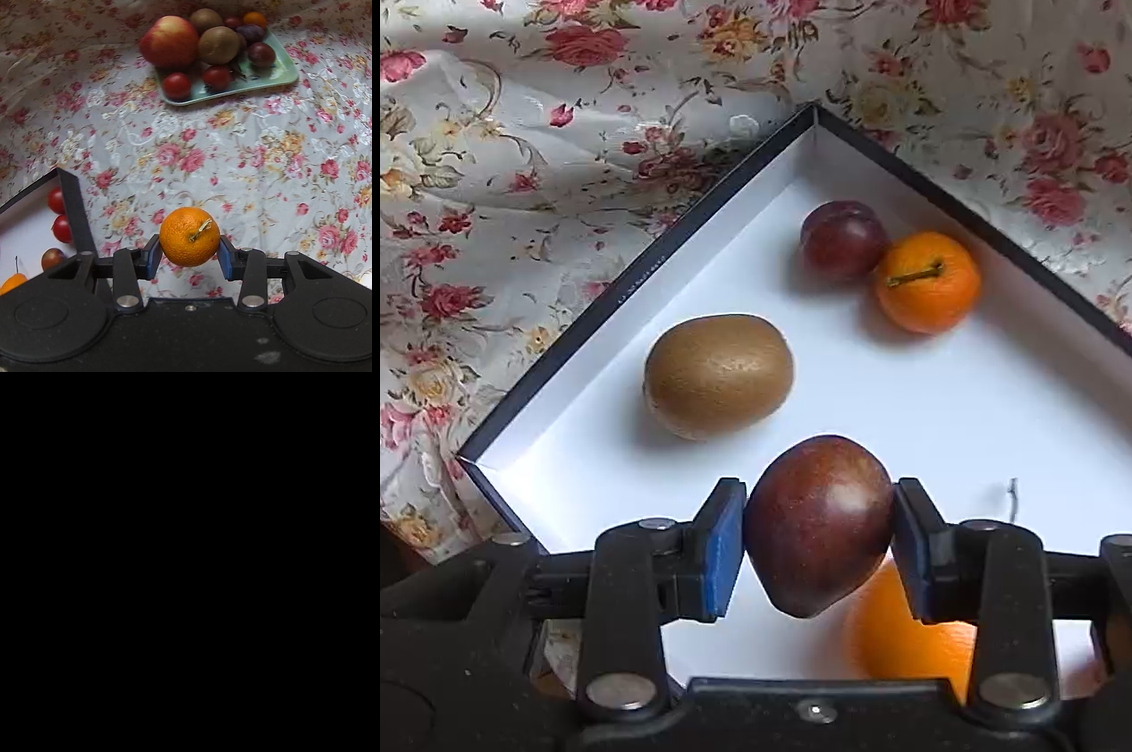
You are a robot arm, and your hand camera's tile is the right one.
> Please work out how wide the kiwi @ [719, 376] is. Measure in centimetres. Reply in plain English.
The kiwi @ [719, 376] is roughly 5.6 centimetres across.
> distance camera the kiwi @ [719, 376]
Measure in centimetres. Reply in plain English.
Seen from the camera, the kiwi @ [719, 376] lies at a depth of 23.4 centimetres.
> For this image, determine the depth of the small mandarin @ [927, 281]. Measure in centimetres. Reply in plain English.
Looking through the camera, the small mandarin @ [927, 281] is about 25.8 centimetres away.
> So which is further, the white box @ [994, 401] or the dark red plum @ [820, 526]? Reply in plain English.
From the camera's viewpoint, the farther of the white box @ [994, 401] and the dark red plum @ [820, 526] is the white box.
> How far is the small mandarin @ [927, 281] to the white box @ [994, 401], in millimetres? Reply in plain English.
In the real scene, the small mandarin @ [927, 281] and the white box @ [994, 401] are separated by 59 millimetres, point to point.
